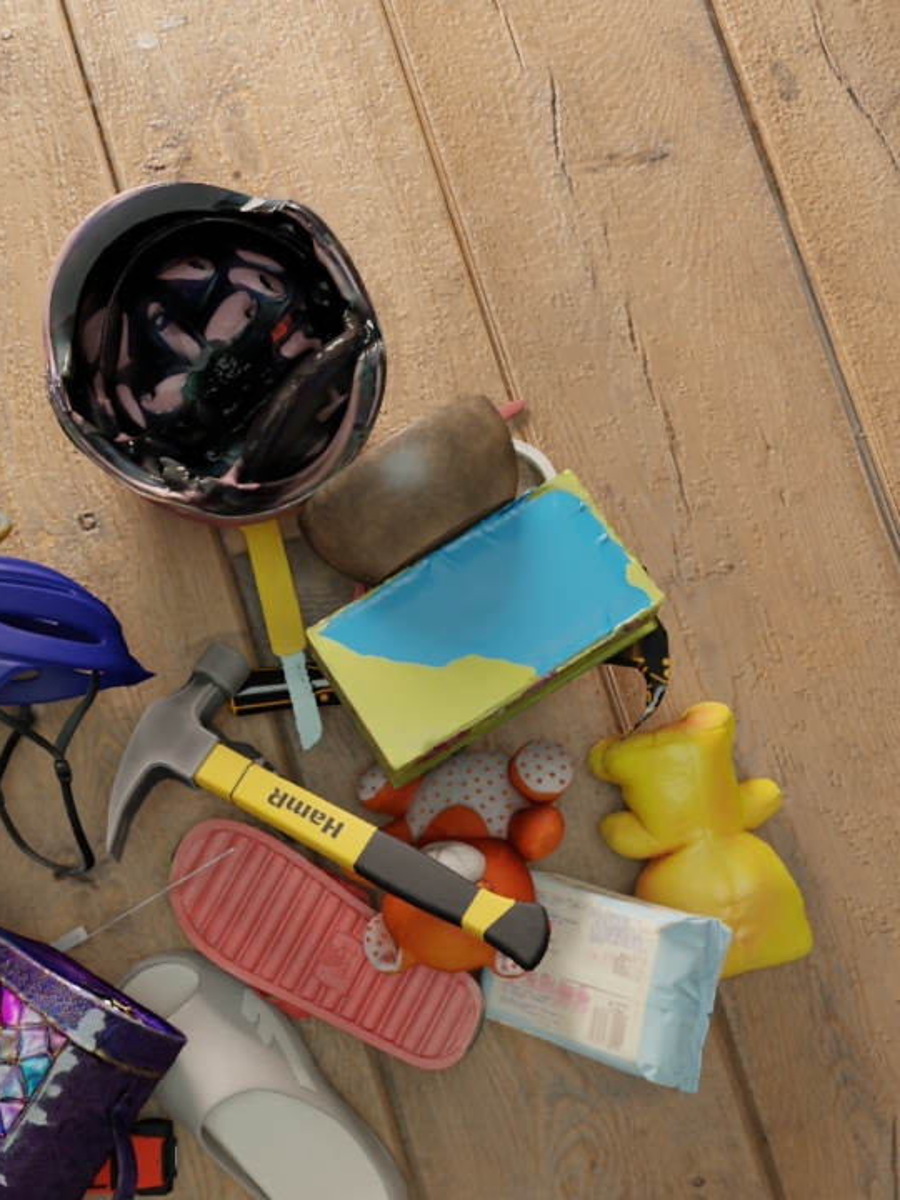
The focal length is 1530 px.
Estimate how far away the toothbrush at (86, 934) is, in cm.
107.9
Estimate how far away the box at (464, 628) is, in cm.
105.4
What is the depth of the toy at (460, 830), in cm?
105.3
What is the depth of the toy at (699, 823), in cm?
108.4
